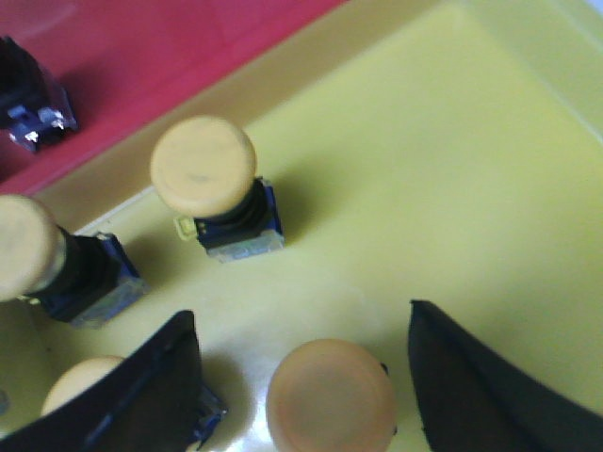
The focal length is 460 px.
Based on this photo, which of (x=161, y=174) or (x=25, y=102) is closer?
(x=161, y=174)

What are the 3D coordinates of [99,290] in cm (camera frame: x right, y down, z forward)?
(-8.6, 3.2, 20.2)

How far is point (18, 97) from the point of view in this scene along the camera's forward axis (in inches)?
9.02

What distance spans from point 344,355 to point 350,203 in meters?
0.10

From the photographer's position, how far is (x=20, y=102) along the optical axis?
0.23 m

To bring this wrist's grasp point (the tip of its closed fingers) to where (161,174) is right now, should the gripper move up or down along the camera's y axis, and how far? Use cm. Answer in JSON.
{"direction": "up", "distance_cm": 4.7}

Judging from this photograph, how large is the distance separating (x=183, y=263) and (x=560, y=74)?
0.697 ft

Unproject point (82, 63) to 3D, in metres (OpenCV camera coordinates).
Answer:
(-0.130, -0.092, 0.283)

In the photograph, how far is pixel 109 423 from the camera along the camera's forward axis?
69mm

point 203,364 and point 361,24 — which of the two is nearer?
point 203,364

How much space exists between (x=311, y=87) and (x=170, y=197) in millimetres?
128

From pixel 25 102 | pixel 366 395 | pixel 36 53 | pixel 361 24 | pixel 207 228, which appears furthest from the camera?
pixel 36 53

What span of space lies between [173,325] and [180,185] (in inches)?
2.80

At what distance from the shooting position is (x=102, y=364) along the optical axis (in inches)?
5.79

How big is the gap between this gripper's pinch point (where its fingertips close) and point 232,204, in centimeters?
6.6

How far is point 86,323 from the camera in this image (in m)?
0.22

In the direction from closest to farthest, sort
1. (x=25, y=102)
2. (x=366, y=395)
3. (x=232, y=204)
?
(x=366, y=395), (x=232, y=204), (x=25, y=102)

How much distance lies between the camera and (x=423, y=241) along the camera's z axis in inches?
8.83

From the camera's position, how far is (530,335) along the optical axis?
204 millimetres

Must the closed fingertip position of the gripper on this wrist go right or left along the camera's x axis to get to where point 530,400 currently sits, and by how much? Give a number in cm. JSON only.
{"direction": "right", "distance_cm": 3.3}

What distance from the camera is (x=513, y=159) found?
0.23 metres

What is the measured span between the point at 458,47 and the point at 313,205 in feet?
0.40

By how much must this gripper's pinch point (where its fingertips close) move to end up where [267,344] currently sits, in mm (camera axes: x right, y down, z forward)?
(-18, 28, 101)

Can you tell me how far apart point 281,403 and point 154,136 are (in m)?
0.15

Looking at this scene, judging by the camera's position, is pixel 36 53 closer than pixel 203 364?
No

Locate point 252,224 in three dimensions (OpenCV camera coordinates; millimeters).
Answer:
(-20, 4, 201)

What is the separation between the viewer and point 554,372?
0.20 metres
